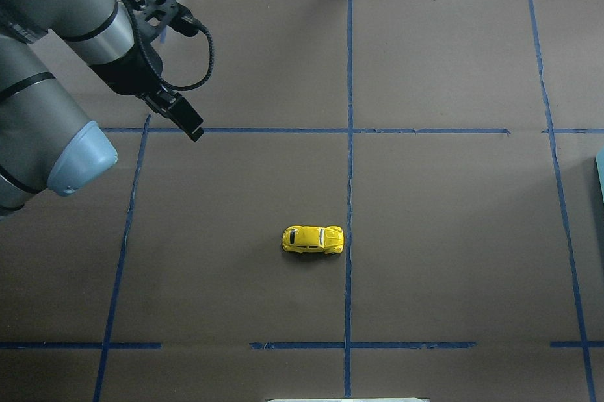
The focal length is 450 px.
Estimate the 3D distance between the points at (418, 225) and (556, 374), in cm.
33.0
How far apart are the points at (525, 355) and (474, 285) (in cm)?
13.7
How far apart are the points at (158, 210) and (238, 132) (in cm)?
20.9
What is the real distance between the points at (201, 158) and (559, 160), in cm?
69.0
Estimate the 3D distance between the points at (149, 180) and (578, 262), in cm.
79.9
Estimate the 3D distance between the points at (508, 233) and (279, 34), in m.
0.625
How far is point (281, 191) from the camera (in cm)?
85.2
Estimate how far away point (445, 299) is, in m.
0.785
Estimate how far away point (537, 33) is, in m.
0.983
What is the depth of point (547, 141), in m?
0.893
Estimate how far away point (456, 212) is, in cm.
84.2
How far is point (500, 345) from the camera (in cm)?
75.9
